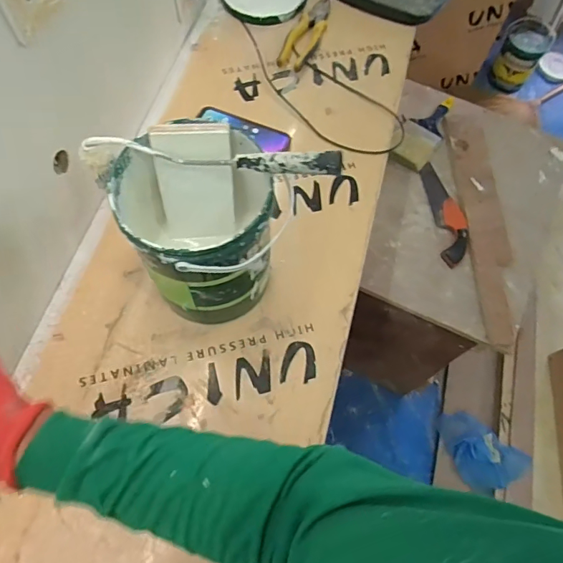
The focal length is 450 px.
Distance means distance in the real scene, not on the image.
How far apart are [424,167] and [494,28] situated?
3.553 feet

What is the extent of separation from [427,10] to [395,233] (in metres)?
0.450

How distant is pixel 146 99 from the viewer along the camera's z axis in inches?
31.28

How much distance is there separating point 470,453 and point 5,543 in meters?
1.185

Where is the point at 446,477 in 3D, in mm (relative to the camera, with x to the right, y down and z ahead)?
(497, 590, 1346)

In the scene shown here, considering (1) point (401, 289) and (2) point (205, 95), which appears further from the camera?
(1) point (401, 289)

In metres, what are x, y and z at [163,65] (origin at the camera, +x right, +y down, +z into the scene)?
(-0.213, -0.390, 0.826)

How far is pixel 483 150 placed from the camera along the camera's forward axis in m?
1.089

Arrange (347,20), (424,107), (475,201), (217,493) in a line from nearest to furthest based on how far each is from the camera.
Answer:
(217,493), (347,20), (475,201), (424,107)

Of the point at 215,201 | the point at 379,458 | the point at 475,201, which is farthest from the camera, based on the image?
the point at 379,458

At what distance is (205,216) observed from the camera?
59.8 centimetres

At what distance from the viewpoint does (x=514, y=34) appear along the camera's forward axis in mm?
1942

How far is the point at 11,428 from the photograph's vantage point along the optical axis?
0.340 meters

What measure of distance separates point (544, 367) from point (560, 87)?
4.666ft

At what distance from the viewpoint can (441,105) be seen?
1164mm

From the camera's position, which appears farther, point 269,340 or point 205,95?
point 205,95

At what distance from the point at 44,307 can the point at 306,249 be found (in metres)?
0.387

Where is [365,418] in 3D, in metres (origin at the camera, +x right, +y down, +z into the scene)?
(0.269, 0.439, 1.437)

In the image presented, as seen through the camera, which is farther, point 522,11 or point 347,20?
point 522,11

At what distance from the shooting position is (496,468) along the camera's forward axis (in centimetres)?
129.4

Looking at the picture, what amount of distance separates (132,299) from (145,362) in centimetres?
9.9

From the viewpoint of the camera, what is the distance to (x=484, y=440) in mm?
1321

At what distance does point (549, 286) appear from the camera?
1528 mm
